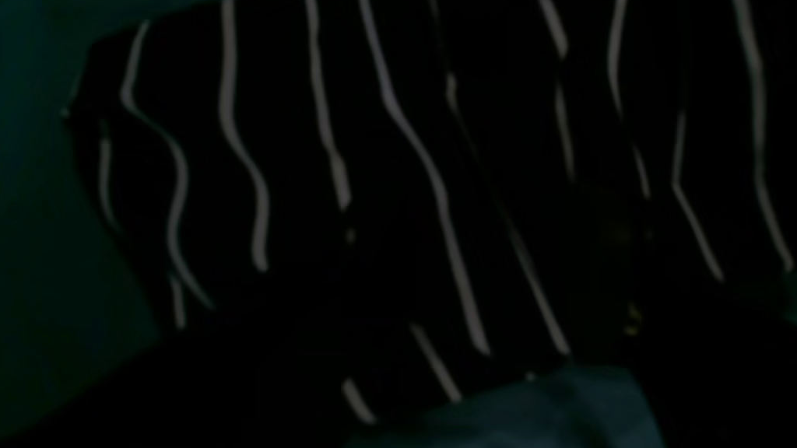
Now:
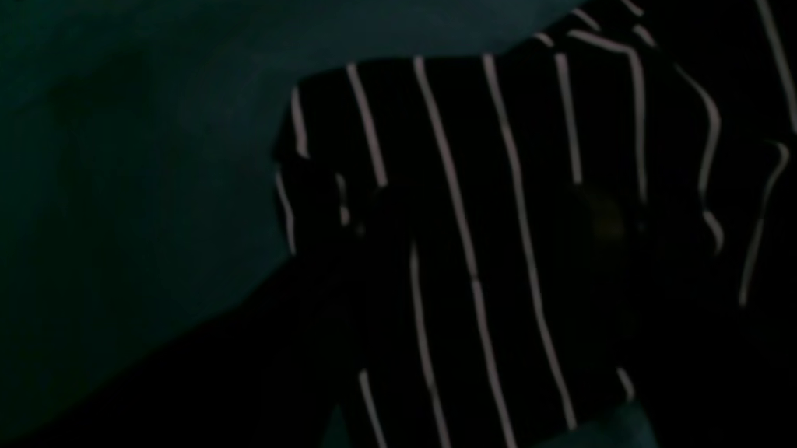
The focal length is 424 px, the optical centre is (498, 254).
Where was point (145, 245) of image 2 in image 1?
[22, 241]
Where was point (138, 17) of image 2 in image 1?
out of view
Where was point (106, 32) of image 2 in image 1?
out of view
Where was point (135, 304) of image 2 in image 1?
[28, 308]
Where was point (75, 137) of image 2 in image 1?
out of view
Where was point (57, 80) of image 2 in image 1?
out of view
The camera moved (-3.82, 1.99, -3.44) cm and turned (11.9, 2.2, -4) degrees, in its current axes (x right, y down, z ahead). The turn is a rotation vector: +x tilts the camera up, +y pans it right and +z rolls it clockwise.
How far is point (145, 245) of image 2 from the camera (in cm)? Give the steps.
Match in image 1: (22, 241)
Lens distortion: too large to triangulate
Depth ≈ 19.7 cm
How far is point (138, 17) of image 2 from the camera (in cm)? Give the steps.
Match in image 1: out of view, so can't triangulate
Depth ≈ 21.4 cm
